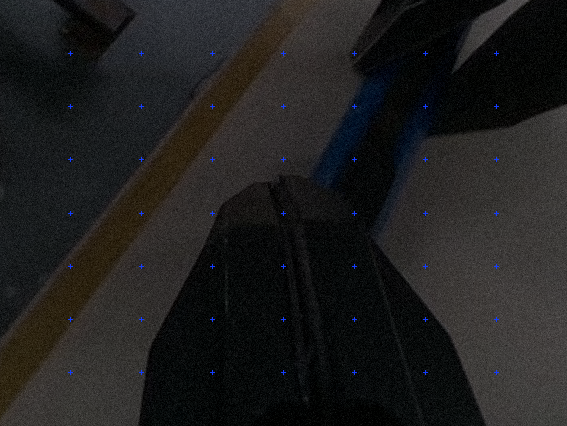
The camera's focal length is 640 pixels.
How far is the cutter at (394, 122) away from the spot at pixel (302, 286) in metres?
0.055 m
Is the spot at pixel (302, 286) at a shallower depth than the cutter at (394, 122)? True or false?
true
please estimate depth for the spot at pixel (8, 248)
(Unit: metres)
0.760 m
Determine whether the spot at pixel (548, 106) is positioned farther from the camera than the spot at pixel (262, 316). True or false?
true
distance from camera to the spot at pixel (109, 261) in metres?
0.098 m
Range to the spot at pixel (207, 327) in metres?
0.066 m
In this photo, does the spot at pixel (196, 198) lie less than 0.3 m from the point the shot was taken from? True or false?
true
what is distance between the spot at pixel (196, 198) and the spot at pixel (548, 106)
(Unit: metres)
0.061 m
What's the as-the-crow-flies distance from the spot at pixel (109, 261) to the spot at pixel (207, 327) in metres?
0.037 m
